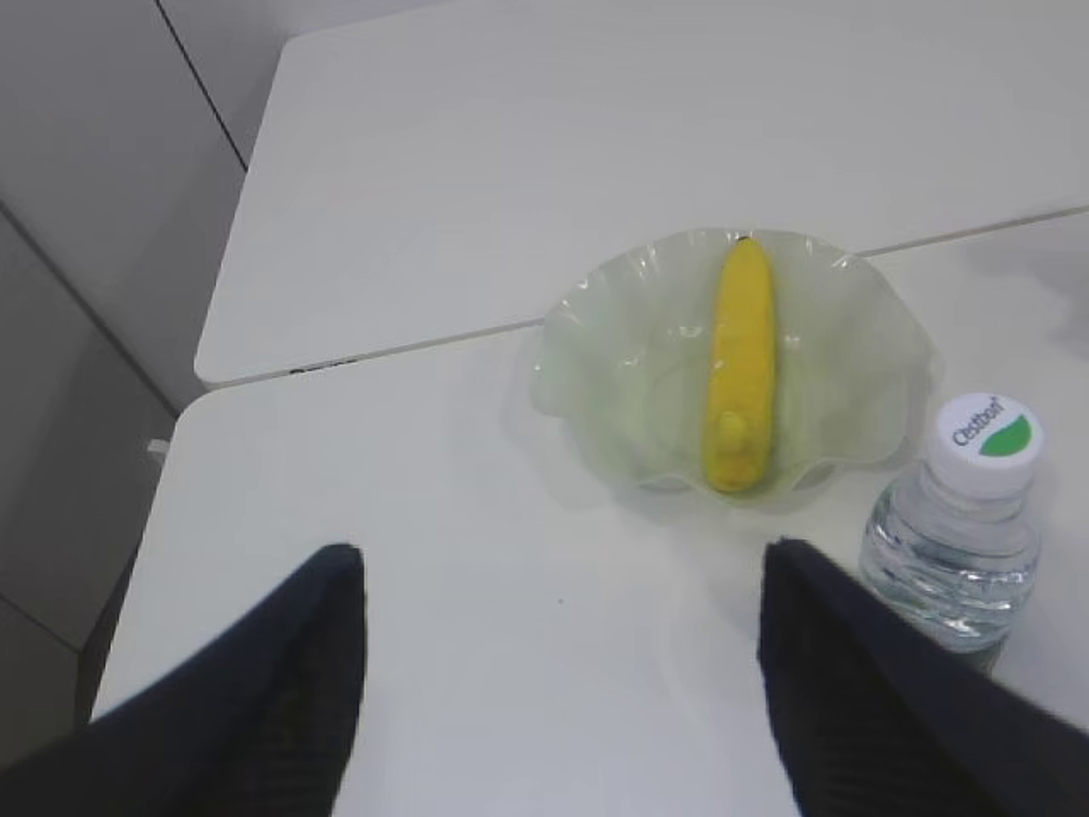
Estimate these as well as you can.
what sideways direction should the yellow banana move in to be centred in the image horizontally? left
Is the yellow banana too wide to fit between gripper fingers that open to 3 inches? Nope
